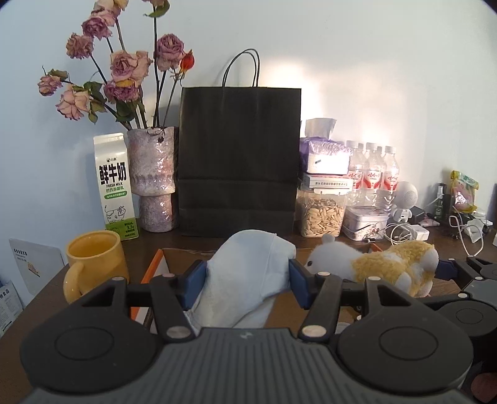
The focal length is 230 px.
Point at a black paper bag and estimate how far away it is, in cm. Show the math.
Location: (239, 162)
Edges: (178, 159), (298, 164)
Size in the image = sqrt((298 - 178)^2 + (164 - 159)^2) = 120 px
True size ≈ 25.0 cm
Depth = focal length * true size / size in the image = 230 * 25.0 / 120 = 47.9 cm
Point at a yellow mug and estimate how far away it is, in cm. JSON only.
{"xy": [93, 261], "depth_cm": 25.9}
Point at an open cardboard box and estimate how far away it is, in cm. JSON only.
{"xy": [155, 267], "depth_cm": 26.8}
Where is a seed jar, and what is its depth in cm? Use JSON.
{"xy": [321, 211], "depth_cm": 49.2}
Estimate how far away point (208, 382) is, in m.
0.040
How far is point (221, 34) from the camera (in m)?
0.467
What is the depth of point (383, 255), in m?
0.159
